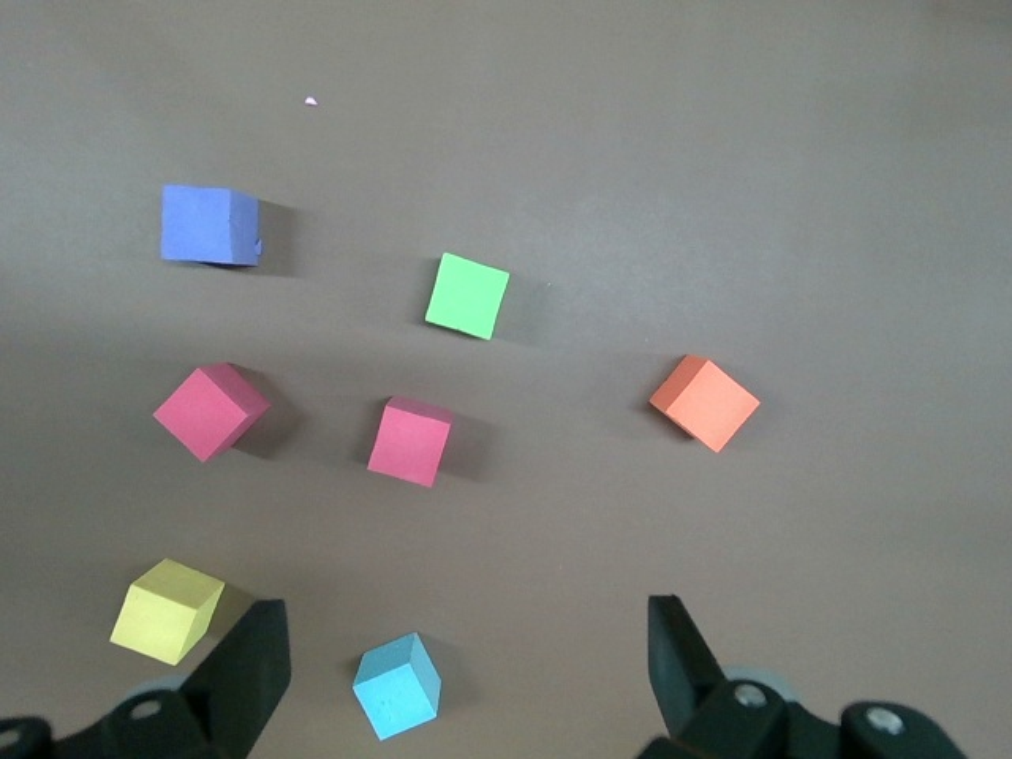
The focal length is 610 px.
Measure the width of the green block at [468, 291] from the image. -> roughly 5.7cm
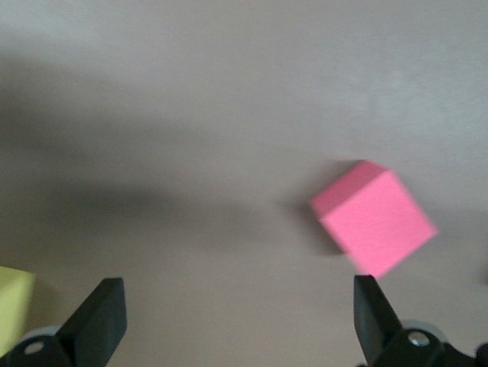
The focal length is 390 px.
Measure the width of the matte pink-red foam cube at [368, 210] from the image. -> roughly 6.1cm
